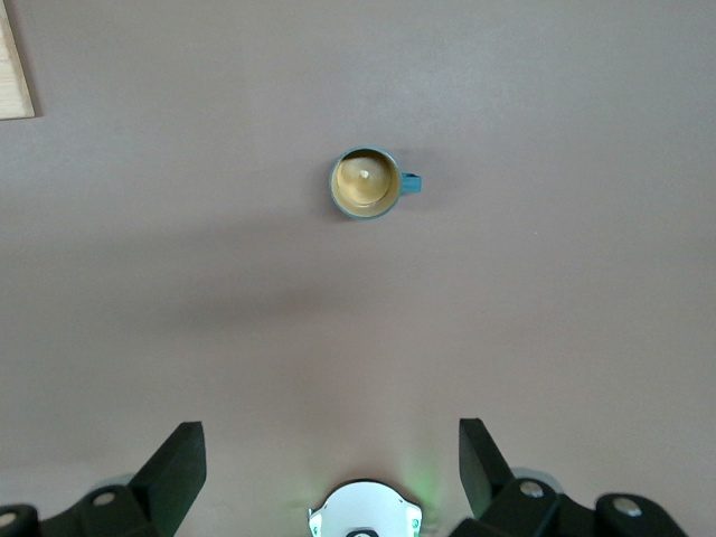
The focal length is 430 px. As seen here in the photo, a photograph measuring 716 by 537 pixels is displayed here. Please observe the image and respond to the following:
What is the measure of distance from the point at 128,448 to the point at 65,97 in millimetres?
526

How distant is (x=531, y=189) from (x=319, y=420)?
46.1 cm

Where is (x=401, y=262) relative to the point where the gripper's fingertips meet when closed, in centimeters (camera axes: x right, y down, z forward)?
(6.7, -7.1, 43.9)

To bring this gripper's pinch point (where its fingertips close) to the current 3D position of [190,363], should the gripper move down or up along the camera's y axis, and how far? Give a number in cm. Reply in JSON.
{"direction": "down", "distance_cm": 7.9}

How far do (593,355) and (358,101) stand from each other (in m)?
0.499

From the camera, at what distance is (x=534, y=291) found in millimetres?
615

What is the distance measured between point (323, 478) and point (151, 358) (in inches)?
13.17

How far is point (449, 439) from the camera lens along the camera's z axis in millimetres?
687

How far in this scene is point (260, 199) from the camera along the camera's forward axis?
1.892ft

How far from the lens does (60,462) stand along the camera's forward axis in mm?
698

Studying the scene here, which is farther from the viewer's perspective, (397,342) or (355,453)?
(355,453)

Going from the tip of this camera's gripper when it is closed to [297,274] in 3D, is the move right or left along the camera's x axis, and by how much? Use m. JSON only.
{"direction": "left", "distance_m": 0.078}

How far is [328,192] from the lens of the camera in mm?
575

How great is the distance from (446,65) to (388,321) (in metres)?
0.347

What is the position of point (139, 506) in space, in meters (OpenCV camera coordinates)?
(-0.055, 0.059, 0.107)

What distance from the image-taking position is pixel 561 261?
1.978 feet

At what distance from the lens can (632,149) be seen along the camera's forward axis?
0.559 m

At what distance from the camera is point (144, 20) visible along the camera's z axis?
1.689 ft

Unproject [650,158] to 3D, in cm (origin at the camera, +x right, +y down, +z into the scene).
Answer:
(38.0, -14.7, 56.2)

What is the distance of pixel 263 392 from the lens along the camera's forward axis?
0.661m

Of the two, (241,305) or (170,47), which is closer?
(170,47)

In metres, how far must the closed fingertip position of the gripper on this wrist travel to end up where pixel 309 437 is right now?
0.566

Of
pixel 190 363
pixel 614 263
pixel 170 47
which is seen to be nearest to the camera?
pixel 170 47

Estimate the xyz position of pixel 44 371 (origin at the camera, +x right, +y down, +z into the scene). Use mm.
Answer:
(-480, 154, 650)

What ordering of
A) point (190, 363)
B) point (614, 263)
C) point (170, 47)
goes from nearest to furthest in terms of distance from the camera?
point (170, 47) → point (614, 263) → point (190, 363)

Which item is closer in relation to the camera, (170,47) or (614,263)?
(170,47)

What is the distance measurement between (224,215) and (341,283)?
0.606ft
